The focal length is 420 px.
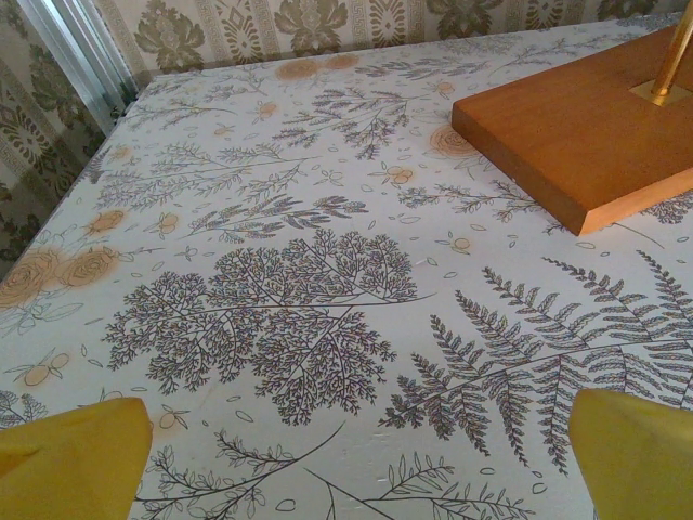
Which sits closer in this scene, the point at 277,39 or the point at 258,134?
the point at 258,134

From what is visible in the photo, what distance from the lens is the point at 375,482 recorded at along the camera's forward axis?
14.9cm

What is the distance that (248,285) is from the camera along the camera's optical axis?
0.713 feet

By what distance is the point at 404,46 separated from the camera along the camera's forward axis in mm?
378

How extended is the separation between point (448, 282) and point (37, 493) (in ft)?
0.555

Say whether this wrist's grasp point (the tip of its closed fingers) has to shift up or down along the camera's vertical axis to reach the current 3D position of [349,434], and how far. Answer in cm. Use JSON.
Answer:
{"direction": "down", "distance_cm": 3.2}

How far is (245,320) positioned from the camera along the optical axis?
20.3cm

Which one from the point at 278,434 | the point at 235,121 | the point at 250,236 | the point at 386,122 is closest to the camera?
the point at 278,434

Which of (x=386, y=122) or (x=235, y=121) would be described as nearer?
(x=386, y=122)

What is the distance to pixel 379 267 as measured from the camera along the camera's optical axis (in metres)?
0.214

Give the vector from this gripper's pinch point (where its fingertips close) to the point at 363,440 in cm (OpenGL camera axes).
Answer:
(0.3, -3.4, -6.5)

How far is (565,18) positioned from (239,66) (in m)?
0.305

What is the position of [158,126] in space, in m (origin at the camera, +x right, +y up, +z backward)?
(-0.157, 0.110, -0.344)

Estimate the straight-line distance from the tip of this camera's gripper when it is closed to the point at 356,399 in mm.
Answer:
79

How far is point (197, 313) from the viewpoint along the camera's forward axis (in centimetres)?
21.0

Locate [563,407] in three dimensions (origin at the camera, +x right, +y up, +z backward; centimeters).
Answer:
(8.0, -5.5, -15.7)

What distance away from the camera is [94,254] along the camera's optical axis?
0.821 feet

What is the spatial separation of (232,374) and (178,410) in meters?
0.026

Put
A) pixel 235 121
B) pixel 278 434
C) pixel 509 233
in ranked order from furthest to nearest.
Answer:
pixel 235 121
pixel 509 233
pixel 278 434

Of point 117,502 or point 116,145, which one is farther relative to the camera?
point 116,145

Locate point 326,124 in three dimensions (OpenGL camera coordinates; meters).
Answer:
(-0.017, 0.100, -0.309)

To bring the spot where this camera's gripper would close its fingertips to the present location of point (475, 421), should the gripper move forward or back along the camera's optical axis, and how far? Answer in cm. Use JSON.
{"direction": "forward", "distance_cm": 6.4}

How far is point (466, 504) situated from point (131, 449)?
0.356 ft

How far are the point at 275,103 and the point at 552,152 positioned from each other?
216mm

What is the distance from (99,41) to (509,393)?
468 millimetres

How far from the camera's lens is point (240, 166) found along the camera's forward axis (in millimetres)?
288

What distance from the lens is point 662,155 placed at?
21.4 cm
